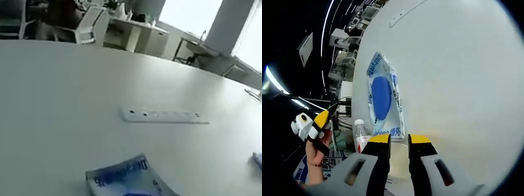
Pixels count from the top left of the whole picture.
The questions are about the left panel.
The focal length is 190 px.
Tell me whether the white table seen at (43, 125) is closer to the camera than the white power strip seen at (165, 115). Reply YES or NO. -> YES
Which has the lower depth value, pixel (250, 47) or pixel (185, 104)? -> Pixel (185, 104)
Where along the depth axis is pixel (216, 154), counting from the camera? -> Around 40.8 centimetres
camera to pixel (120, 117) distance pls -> Around 42.3 centimetres
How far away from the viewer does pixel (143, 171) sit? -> Around 27.5 centimetres
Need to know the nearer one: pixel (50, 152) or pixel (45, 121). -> Pixel (50, 152)
